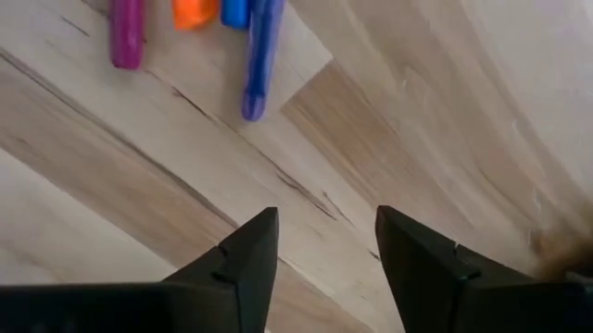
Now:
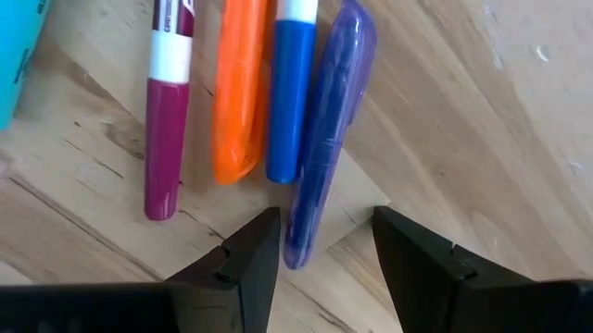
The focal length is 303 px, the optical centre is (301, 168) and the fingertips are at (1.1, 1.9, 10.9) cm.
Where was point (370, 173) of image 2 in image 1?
[314, 28]
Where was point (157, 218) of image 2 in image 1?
[125, 66]
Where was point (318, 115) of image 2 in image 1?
out of view
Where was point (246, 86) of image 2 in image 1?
out of view
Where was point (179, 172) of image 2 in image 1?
[142, 28]
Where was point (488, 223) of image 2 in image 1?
[418, 78]
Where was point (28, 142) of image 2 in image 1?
out of view
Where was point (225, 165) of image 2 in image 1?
[184, 8]
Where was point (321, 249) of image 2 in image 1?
[276, 107]
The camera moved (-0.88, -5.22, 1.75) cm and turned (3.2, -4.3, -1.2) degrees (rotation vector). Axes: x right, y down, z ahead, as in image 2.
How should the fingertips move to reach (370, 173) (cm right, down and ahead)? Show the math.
In image 1: (314, 28)
Lens distortion: small
Corrected for the turn = (314, 28) rotated by (-3.2, 4.3, 1.2) degrees = (339, 48)
Disparity in y = 48 - 173 = -125 px
Pixels from centre = 48 - 168 = -120 px
Depth = (focal length * move down - pixels from centre * move ahead) / disparity = (303 * (-5.22) - (-120) * 1.75) / (-125) = (-1581.66 - (-210)) / (-125) = -1371.66 / (-125) = 11.0 cm
Right of the camera = (x - centre x) * depth / focal length = (370 - 301) * 11.0 / 303 = 2.5 cm
Down from the camera = (y - centre y) * depth / focal length = (173 - 168) * 11.0 / 303 = 0.2 cm
Offset = (right, down, depth) - fingertips = (2.5, 0.2, 11.0) - (1.1, 1.9, 10.9) = (1.4, -1.7, 0.1) cm
Is that point where the fingertips would close? maybe
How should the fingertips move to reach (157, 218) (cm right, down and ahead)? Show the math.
In image 1: (125, 66)
Lens distortion: small
Corrected for the turn = (125, 66) rotated by (-3.2, 4.3, 1.2) degrees = (159, 85)
Disparity in y = 85 - 218 = -133 px
Pixels from centre = 85 - 168 = -83 px
Depth = (focal length * move down - pixels from centre * move ahead) / disparity = (303 * (-5.22) - (-83) * 1.75) / (-133) = (-1581.66 - (-145.25)) / (-133) = -1436.41 / (-133) = 10.8 cm
Right of the camera = (x - centre x) * depth / focal length = (157 - 301) * 10.8 / 303 = -5.1 cm
Down from the camera = (y - centre y) * depth / focal length = (218 - 168) * 10.8 / 303 = 1.8 cm
Offset = (right, down, depth) - fingertips = (-5.1, 1.8, 10.8) - (1.1, 1.9, 10.9) = (-6.2, -0.1, -0.1) cm
Is that point where the fingertips would close? no
